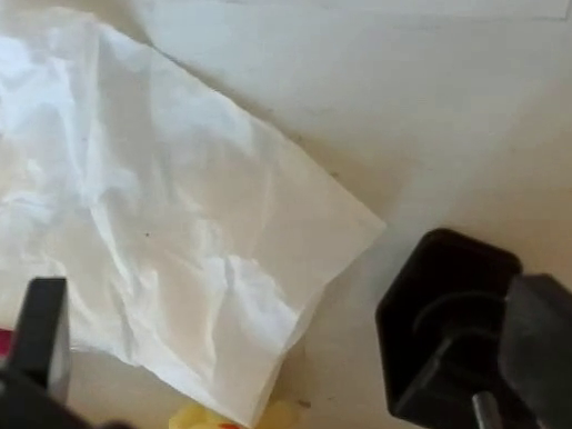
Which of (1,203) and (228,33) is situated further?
(1,203)

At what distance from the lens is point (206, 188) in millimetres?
352

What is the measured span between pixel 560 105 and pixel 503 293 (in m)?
0.083

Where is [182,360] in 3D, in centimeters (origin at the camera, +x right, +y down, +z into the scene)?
(-4.4, 6.2, 34.2)

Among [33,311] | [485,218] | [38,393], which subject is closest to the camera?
[38,393]

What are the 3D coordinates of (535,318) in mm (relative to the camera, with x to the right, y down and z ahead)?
(44, 19, 158)

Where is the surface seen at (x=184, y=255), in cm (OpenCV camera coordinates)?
(-4.4, 1.8, 35.2)

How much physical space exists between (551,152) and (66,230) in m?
0.207

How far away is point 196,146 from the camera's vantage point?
35.0 cm

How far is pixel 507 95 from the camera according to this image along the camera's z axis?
34.3 cm

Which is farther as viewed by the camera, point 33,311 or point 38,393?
point 33,311

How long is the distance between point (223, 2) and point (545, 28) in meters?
0.121

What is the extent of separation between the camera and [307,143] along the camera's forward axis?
35.3cm

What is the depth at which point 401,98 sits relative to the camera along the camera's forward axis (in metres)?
0.343

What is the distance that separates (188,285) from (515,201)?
5.66 inches

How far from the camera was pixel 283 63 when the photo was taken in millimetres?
333

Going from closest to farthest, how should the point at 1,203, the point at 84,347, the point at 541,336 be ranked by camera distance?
the point at 541,336
the point at 1,203
the point at 84,347

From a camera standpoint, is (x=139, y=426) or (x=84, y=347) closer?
(x=84, y=347)

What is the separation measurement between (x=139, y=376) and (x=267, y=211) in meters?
0.138

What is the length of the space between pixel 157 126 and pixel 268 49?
2.23 inches

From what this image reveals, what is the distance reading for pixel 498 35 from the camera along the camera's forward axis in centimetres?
32.9

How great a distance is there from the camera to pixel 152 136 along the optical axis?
34.4 centimetres

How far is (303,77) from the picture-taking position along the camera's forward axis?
1.105 ft
